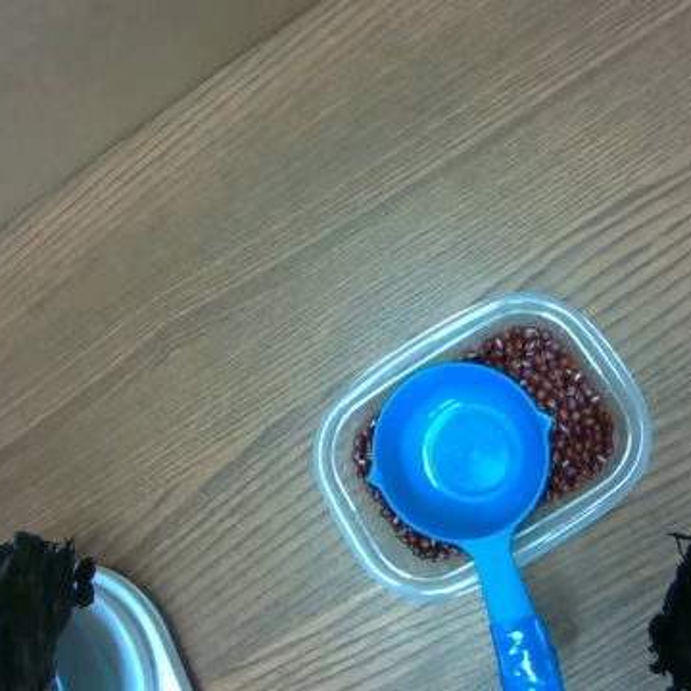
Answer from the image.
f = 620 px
From the jaws, how far left or right is the bowl near (417, 578)? Answer: 2 centimetres to the right or so.
Robot, how far forward along the tool axis is the small blue scoop near (461, 434) from your fingertips? Answer: 20 centimetres from the fingertips.
Along the approach axis, how far is the bowl near (417, 578) ahead of the jaws? Answer: Something like 16 centimetres.
How far does the small blue scoop near (461, 434) sit to either side of the jaws? Answer: Best guess: 4 centimetres to the right.
